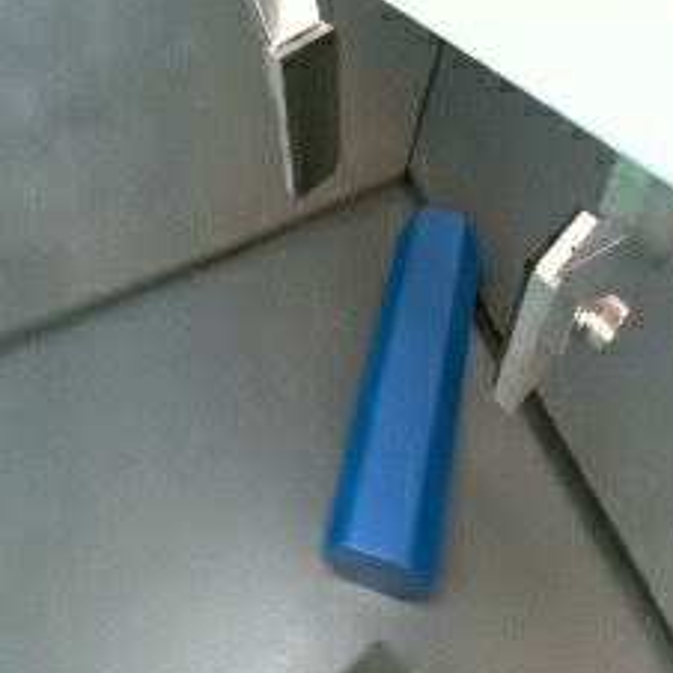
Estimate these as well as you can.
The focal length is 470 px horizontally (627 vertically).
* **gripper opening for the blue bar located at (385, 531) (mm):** 45
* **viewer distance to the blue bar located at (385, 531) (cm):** 18.7
